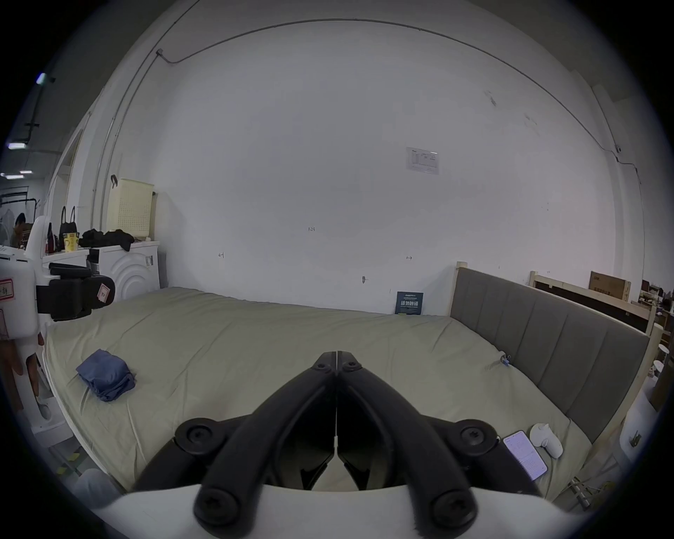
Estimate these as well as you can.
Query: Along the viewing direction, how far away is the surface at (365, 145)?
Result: 110.0 cm.
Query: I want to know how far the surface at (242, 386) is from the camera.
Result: 45.2 cm.
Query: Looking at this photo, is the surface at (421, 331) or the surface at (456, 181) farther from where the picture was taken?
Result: The surface at (456, 181).
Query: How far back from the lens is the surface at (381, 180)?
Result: 113.1 cm.
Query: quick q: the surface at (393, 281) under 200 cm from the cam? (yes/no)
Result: Yes.
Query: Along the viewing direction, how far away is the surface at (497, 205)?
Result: 107.9 cm.
